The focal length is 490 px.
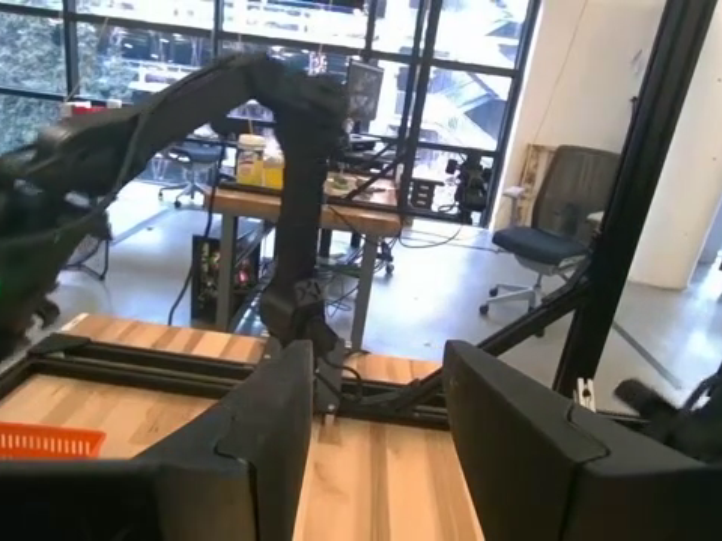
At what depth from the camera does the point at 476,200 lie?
1869 mm

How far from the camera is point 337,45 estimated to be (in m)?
3.937

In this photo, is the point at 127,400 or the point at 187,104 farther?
the point at 127,400

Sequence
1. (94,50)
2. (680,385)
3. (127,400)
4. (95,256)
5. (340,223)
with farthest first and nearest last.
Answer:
(94,50)
(95,256)
(680,385)
(340,223)
(127,400)

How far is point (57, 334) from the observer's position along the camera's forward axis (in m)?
0.720

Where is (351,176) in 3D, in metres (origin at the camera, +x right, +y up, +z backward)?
(-0.053, 0.469, -2.444)

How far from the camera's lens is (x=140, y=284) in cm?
301.6

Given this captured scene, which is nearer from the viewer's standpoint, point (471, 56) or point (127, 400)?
point (127, 400)

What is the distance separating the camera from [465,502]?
549mm

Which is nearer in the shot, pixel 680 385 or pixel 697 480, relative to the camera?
pixel 697 480

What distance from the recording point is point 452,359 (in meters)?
0.099

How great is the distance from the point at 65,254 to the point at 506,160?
377.6 cm

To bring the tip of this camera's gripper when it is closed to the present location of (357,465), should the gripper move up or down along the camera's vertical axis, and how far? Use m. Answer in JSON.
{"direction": "down", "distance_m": 0.215}

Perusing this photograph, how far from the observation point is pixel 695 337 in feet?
10.892

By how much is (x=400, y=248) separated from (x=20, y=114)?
3.643 meters

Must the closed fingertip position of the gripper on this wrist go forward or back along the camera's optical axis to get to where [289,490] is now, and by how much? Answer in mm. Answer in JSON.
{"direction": "back", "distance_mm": 32}

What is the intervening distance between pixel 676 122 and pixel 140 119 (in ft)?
1.765

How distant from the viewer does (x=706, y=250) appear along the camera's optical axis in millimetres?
4042

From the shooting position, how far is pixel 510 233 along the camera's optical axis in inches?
126.37

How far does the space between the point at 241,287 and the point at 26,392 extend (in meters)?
1.830

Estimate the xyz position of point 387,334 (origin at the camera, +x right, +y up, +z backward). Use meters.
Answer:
(0.147, -0.369, -2.821)

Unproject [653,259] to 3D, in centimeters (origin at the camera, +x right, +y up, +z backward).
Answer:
(232.7, 8.9, -395.6)

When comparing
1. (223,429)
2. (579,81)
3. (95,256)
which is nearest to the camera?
(223,429)

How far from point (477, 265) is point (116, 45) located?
362.3 cm

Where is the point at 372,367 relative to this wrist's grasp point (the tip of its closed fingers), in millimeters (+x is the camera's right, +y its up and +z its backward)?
(11, -138, -685)

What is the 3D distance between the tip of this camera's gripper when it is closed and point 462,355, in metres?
0.020

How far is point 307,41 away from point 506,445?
14.227ft
